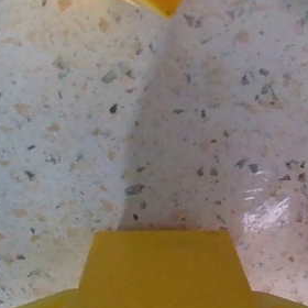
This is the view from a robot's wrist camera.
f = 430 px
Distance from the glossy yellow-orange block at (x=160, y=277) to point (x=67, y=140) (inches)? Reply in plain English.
The distance of point (x=67, y=140) from the glossy yellow-orange block at (x=160, y=277) is about 1.5 in.
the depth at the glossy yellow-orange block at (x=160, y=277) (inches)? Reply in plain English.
In this image, the depth of the glossy yellow-orange block at (x=160, y=277) is roughly 3.3 in.
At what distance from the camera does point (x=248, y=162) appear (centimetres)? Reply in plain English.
From the viewpoint of this photo, point (x=248, y=162) is 10.4 cm away.
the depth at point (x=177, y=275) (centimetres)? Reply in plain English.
From the lens, point (x=177, y=275) is about 8.4 cm away.
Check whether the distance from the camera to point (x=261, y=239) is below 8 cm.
no
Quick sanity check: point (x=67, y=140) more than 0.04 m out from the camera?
yes
